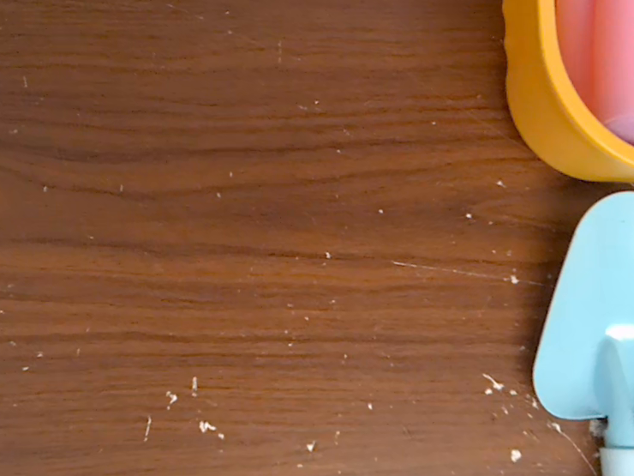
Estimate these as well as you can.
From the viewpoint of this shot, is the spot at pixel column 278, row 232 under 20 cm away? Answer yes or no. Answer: no
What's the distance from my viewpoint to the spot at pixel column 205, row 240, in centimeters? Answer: about 25.3 cm
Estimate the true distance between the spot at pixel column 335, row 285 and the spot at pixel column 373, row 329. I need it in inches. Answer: about 1.0 in
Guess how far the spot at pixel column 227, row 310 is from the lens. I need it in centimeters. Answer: about 25.2 cm
